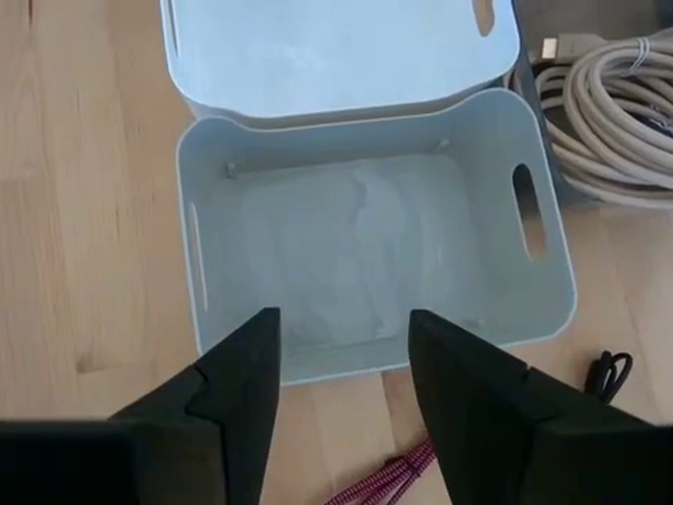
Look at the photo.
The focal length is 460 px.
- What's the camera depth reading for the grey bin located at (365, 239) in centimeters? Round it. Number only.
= 31
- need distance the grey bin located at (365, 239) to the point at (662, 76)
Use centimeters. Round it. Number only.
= 24
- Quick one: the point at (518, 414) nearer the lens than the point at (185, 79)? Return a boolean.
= true
